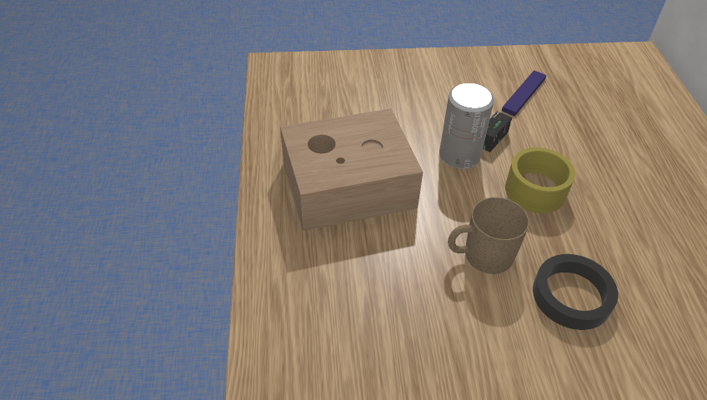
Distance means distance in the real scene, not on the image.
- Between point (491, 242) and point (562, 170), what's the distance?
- Around 222 mm.
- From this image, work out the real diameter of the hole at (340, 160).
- Around 13 mm.
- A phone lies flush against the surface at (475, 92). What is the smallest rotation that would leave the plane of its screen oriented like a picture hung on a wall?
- Around 90 deg.
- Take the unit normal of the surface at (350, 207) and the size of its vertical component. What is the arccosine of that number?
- Around 90 deg.
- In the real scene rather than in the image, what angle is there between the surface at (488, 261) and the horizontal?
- Around 87 deg.
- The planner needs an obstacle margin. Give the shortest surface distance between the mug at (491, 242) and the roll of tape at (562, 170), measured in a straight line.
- Around 69 mm.
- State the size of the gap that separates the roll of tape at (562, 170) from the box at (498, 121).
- Around 55 mm.
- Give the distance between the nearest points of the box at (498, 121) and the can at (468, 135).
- Around 5 mm.
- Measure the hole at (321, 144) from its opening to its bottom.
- Around 27 mm.
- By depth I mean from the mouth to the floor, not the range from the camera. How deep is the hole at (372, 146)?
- Around 3 mm.
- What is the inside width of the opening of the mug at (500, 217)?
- Around 71 mm.
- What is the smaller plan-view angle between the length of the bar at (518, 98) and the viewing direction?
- Around 34 deg.
